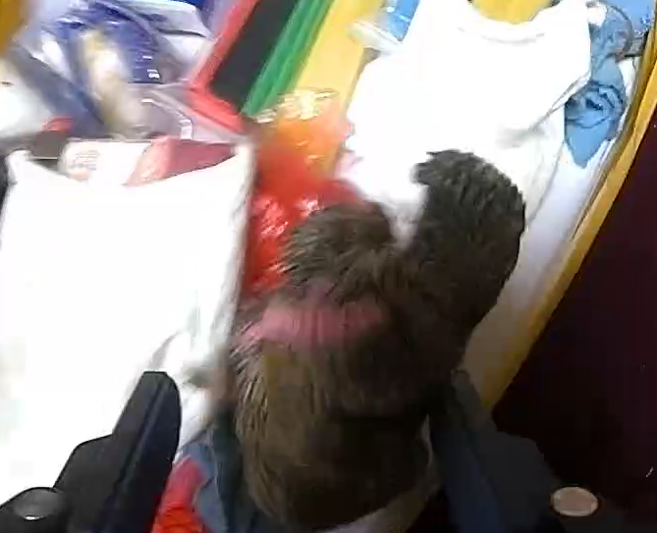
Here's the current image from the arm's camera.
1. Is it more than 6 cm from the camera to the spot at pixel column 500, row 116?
Yes.
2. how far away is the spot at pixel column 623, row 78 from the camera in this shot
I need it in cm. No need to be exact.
About 17 cm.
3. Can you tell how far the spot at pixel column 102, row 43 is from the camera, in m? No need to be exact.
About 0.17 m.
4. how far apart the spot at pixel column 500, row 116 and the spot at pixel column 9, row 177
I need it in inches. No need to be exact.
About 6 in.
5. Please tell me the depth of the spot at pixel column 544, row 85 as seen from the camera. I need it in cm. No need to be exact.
About 15 cm.
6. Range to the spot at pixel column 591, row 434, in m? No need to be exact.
About 0.16 m.
